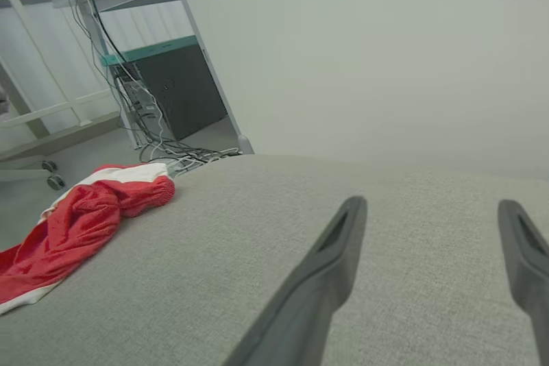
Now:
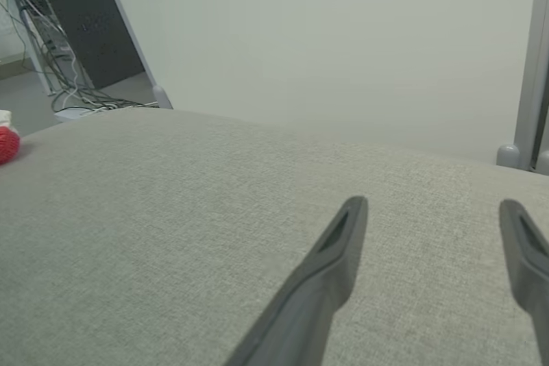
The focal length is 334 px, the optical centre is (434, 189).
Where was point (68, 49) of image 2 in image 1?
[153, 108]
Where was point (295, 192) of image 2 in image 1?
[410, 212]
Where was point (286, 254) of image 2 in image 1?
[421, 256]
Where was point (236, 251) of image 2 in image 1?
[383, 256]
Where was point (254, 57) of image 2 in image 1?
[329, 105]
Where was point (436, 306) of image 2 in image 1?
hidden
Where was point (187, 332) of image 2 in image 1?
[369, 310]
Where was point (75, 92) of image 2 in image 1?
[159, 144]
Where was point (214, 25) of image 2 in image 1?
[295, 81]
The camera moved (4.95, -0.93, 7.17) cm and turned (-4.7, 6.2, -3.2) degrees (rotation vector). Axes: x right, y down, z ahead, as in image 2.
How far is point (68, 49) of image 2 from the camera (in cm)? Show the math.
Same point in image 1: (153, 108)
Lens distortion: too large to triangulate
Estimated depth ≈ 147.6 cm
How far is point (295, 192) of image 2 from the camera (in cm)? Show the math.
Same point in image 1: (410, 212)
Lens distortion: small
Without the rotation = (410, 212) rotated by (4.7, -6.2, 3.2) degrees = (373, 182)
Shift in x = 373 − 295 = 78 px
Pixels from centre = 373 − 434 = -61 px
Depth = (focal length × move right − pixels from centre × move ahead) ÷ shift = (334 × 4.95 − (-61) × 7.17) ÷ 78 = (1653.3 − (-437.37)) ÷ 78 = 2090.67 ÷ 78 = 26.8 cm
